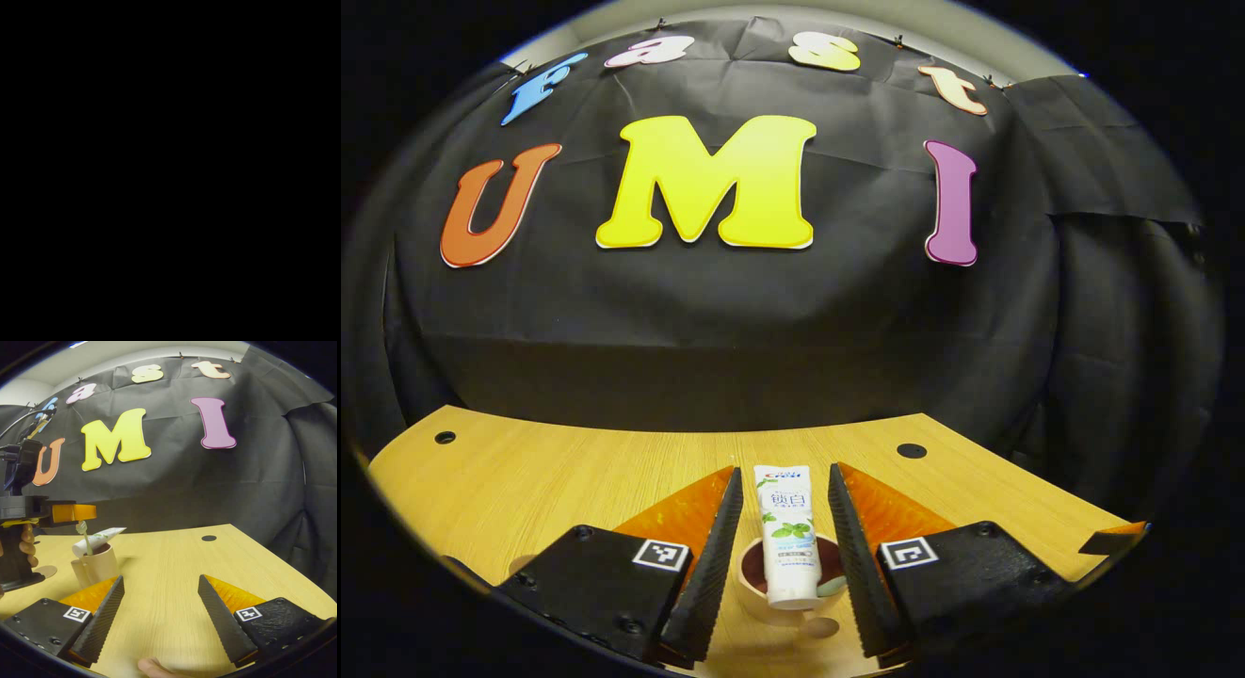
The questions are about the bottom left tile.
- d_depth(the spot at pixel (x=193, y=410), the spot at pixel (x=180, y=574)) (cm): 21
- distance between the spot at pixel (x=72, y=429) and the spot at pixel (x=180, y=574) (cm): 94
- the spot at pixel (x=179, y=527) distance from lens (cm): 65
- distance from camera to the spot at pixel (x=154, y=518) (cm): 65
